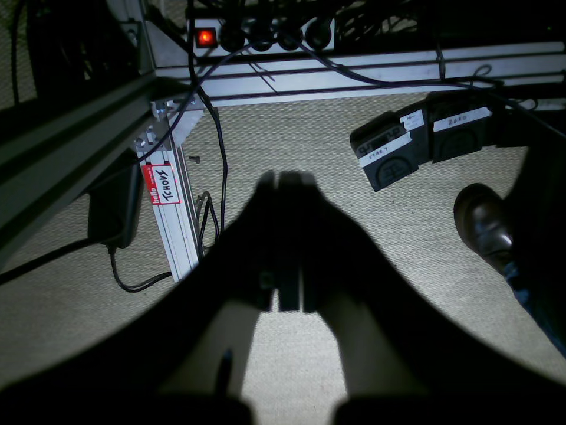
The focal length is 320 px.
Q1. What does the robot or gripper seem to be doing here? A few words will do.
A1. No clear task; gripper over the floor

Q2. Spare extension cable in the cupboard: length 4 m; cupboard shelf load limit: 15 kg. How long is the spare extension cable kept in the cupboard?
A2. 4 m

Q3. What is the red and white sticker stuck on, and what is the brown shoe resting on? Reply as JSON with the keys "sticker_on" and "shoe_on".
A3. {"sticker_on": "a metal bar", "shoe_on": "the carpeted floor"}

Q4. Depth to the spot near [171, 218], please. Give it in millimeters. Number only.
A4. 537

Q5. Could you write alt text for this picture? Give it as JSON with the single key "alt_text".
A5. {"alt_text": "Dim view past a dark, blurry gripper to a carpeted floor with metal bars, loose cables, black boxy objects with white labels and a person's brown shoe."}

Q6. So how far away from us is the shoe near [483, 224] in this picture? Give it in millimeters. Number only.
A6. 594

